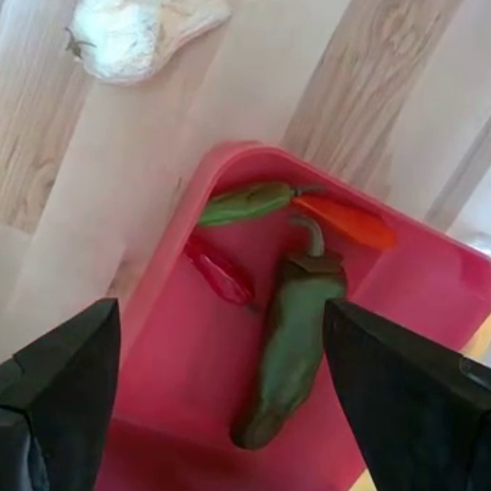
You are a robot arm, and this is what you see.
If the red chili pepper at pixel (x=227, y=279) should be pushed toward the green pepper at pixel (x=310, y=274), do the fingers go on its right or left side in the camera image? left
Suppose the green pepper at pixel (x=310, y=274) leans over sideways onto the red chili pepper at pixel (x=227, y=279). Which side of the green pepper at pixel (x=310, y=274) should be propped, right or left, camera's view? left
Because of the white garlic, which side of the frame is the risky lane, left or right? left
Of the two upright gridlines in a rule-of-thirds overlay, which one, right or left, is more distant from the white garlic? right
